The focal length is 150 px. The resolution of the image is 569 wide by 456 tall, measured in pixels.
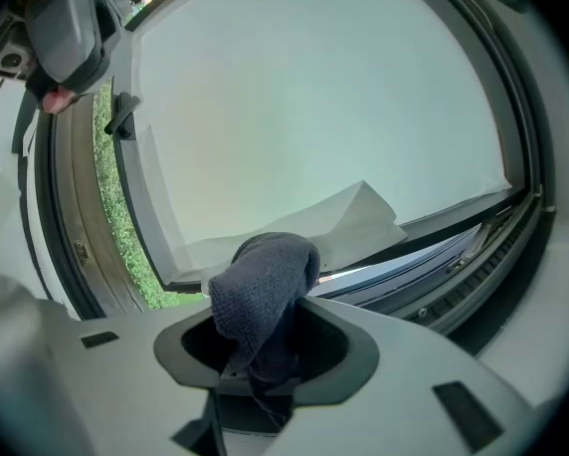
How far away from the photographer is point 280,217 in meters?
0.22

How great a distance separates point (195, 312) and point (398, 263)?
0.23 m

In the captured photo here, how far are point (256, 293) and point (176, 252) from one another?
0.986 feet

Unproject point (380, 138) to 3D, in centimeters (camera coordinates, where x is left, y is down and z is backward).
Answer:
(-13.8, -12.4, -17.7)

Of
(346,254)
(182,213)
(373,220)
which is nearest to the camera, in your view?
(346,254)

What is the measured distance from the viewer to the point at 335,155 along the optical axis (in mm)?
192

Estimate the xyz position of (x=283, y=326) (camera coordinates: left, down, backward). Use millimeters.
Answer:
(0, 57, -79)

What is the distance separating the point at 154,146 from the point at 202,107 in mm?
132

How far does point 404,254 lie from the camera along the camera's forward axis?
160 mm

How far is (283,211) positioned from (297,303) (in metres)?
0.15

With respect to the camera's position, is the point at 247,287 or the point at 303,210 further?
the point at 303,210

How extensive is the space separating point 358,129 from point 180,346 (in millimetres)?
270

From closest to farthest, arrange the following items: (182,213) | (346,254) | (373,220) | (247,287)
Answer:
(247,287)
(346,254)
(373,220)
(182,213)

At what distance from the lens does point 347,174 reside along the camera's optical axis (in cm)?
19.5

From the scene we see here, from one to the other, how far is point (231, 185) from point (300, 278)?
0.19 meters

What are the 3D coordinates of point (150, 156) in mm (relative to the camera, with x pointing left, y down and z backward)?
(271, -146, -222)

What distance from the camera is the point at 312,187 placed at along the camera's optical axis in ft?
0.67

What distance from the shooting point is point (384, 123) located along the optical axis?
0.556 ft

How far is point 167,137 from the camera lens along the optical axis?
0.21 meters

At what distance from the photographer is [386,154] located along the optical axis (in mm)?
181

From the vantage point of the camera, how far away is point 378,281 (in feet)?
0.58

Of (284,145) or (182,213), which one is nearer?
(284,145)

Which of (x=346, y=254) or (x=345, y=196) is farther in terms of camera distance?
(x=345, y=196)
